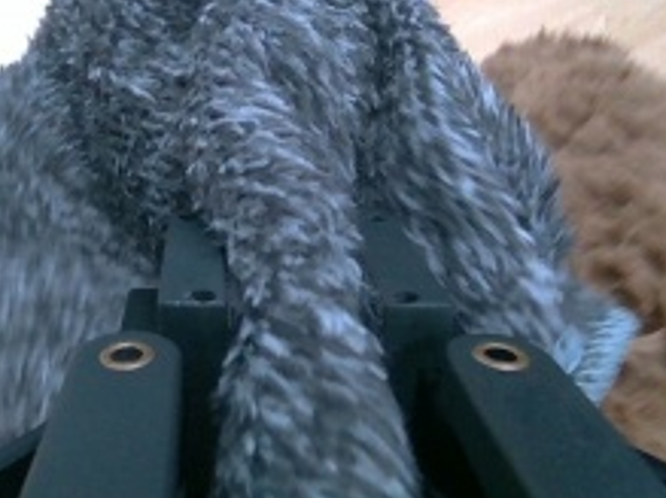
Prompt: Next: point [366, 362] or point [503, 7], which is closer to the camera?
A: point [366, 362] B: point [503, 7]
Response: A

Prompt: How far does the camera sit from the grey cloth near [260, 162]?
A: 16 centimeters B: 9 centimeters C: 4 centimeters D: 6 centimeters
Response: B

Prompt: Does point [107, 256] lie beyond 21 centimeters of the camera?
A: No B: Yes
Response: A

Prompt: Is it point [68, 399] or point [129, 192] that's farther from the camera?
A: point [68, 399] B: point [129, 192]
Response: B

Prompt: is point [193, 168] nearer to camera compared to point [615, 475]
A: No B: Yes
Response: A

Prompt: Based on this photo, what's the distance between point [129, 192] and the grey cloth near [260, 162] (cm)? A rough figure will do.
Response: 3 centimeters

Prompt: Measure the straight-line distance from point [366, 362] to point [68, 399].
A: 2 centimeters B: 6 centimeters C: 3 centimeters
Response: C

